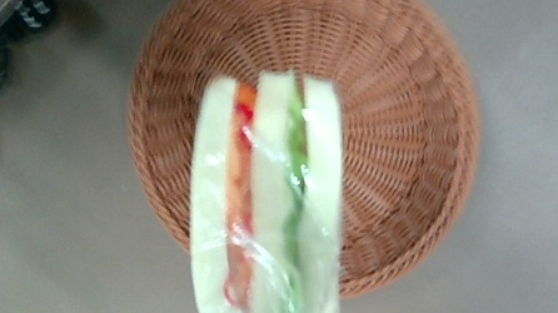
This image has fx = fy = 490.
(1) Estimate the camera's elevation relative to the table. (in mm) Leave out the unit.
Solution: 441
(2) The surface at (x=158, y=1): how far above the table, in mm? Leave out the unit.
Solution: 0
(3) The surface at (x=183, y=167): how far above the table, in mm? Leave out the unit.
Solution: 25
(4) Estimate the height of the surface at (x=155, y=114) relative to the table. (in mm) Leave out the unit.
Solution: 43
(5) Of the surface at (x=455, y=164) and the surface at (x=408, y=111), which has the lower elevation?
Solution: surface at (x=408, y=111)
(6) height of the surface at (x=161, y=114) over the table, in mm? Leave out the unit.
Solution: 38
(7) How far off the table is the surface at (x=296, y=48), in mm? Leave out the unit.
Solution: 18
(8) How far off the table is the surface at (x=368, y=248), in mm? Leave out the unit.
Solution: 31
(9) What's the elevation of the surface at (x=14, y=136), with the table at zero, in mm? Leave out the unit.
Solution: 0
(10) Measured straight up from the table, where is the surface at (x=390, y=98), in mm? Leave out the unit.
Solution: 18
